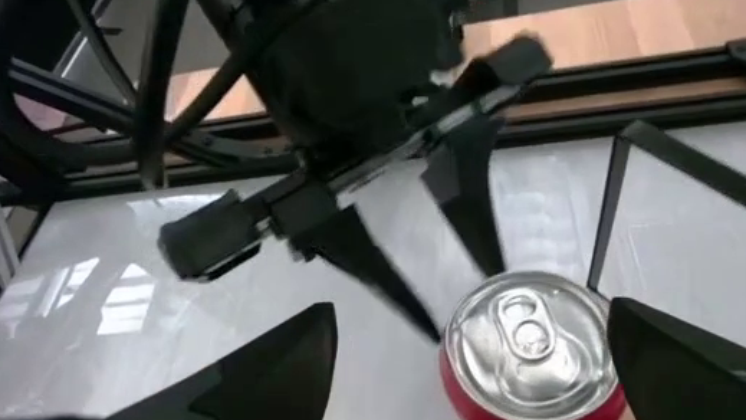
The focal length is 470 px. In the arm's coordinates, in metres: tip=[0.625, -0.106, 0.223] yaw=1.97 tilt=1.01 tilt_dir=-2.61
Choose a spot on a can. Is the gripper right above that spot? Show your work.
Can: pixel (529, 374)
Going straight down, the gripper lands at: (490, 396)
Offset right in the image ≈ 0.013 m
Offset up in the image ≈ 0.005 m
Image right, in the arm's axes = (cos(yaw), sin(yaw)) = (cos(1.97), sin(1.97)) = (-0.389, 0.921)
Image up, in the arm's axes = (-sin(yaw), cos(yaw)) = (-0.921, -0.389)
Move = offset right · image right + offset up · image up = 0.013 · (-0.389, 0.921) + 0.005 · (-0.921, -0.389) = (-0.010, 0.010) m
New position = tip + move = (0.625, -0.106) + (-0.010, 0.010) = (0.615, -0.096) m
Length of the move = √((-0.010)² + 0.010²) = 0.014 m
Lined up (within 0.02 m)? 0.014 < 0.02, so yes
